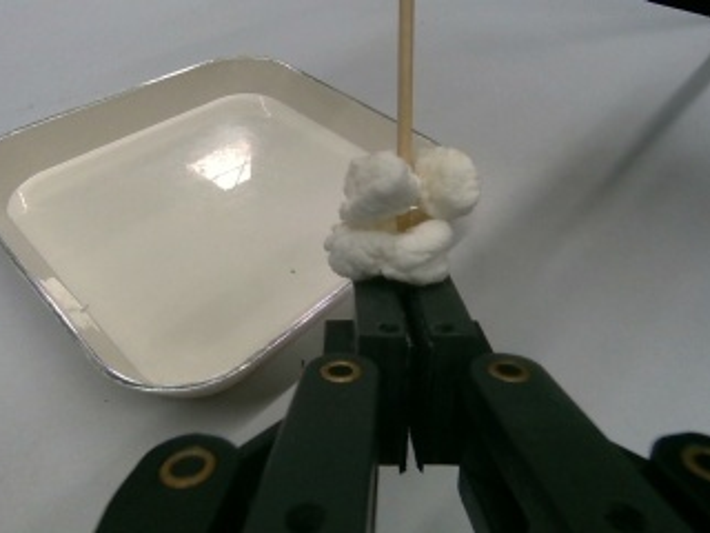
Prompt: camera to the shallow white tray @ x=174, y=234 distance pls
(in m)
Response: 0.181 m

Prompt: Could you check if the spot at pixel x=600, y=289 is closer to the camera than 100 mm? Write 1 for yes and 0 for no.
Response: 0

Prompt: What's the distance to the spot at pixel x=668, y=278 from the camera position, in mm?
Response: 186 mm

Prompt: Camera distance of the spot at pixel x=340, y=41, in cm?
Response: 31.2 cm

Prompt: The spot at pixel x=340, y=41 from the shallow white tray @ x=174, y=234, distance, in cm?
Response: 19.6 cm

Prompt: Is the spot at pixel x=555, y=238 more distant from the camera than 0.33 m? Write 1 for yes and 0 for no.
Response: 0

